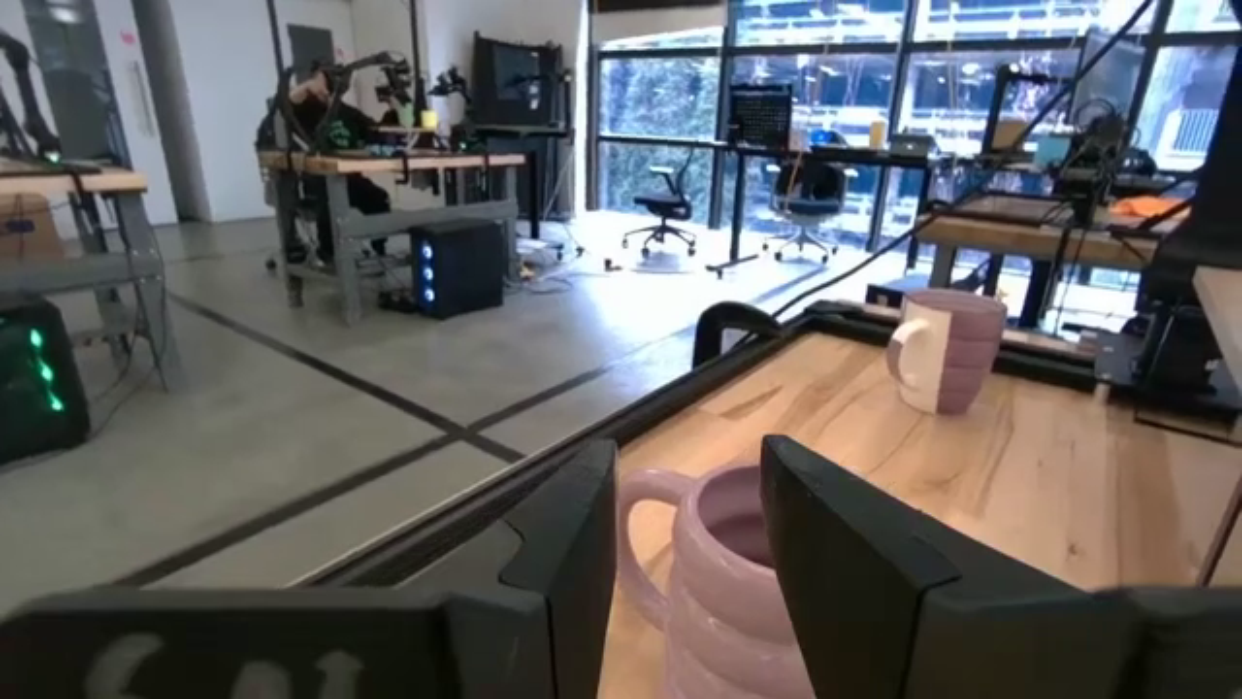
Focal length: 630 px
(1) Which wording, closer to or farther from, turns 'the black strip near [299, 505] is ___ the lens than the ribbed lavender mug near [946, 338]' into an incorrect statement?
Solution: Closer to.
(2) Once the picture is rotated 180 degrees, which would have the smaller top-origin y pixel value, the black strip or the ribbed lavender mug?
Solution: The black strip.
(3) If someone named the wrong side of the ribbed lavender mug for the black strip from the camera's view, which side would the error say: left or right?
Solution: Right.
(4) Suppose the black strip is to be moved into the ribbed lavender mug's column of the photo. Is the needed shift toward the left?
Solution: No.
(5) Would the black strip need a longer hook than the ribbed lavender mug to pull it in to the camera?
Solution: Yes.
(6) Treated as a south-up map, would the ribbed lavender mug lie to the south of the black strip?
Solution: Yes.
